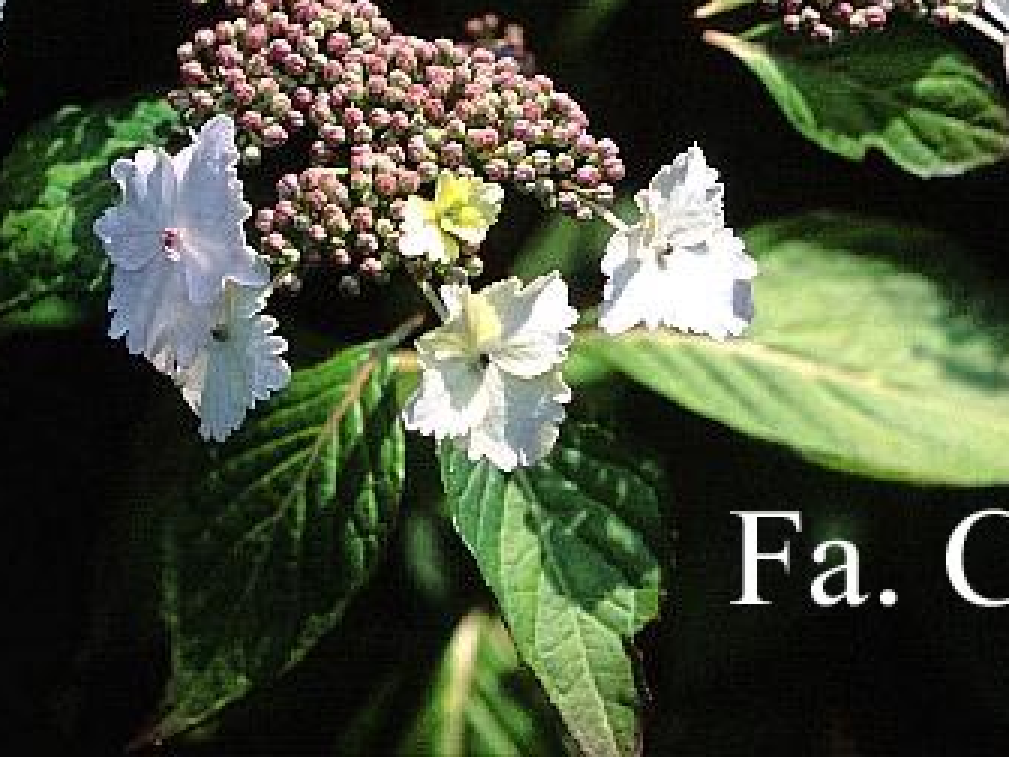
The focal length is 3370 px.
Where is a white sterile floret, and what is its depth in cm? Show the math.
Location: (178, 244)
Endpoints: (154, 364), (211, 118)
Size in pixels = sqrt((211 - 154)^2 + (364 - 118)^2) = 253 px
Physical size: about 2.5 cm
Depth = focal length * physical size / size in pixels = 3370 * 2.5 / 253 = 33.3 cm
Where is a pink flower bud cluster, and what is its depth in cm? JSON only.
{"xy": [316, 22], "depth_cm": 35.7}
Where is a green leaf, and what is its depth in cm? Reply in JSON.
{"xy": [902, 370], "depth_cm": 40.1}
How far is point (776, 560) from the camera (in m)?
0.426
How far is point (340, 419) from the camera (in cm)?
36.9
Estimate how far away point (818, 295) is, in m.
0.407
